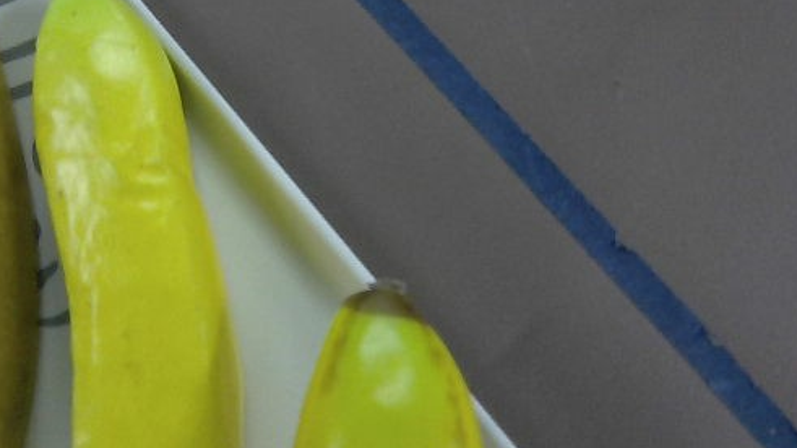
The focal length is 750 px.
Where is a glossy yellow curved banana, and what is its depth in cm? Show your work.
Position in the image: (387, 435)
Endpoints: (305, 400), (469, 400)
Span in the image = 469 - 305 = 164 px
Real span ≈ 3.1 cm
Depth = focal length · real span / span in the image = 750 · 3.1 / 164 = 14.2 cm
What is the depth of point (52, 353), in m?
0.188
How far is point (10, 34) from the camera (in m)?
0.207
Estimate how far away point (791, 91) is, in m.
0.207
